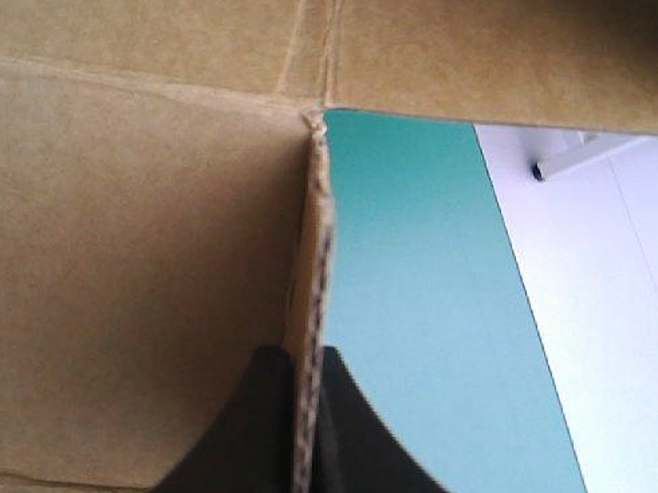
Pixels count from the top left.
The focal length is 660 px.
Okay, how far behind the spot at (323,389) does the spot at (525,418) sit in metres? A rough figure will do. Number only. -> 0.39
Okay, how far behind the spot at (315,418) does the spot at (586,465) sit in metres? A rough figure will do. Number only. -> 0.43
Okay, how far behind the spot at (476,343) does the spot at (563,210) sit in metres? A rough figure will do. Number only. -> 0.10
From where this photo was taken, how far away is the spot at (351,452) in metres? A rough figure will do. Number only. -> 0.08
